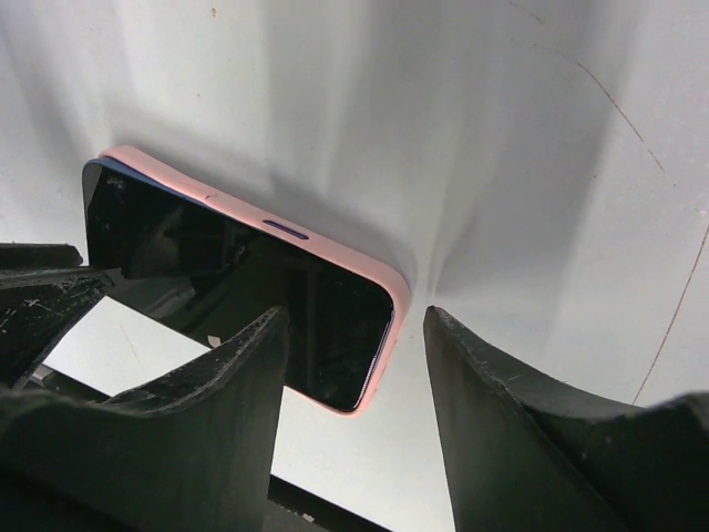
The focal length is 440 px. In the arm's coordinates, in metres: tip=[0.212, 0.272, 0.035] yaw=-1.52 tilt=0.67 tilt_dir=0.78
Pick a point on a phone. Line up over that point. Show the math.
Phone: pixel (197, 259)
Going straight down, the gripper lands at: (369, 305)
Offset right in the image ≈ -0.077 m
Offset up in the image ≈ 0.007 m
Image right, in the arm's axes = (cos(yaw), sin(yaw)) = (cos(-1.52), sin(-1.52)) = (0.051, -0.999)
Image up, in the arm's axes = (-sin(yaw), cos(yaw)) = (0.999, 0.051)
Move = offset right × image right + offset up × image up = -0.077 × (0.051, -0.999) + 0.007 × (0.999, 0.051) = (0.003, 0.077) m
Goal = tip + move = (0.212, 0.272) + (0.003, 0.077) = (0.215, 0.349) m
Length of the move = √(0.003² + 0.077²) = 0.077 m
Lined up before moving (within 0.02 m)? 0.077 ≥ 0.02, so no
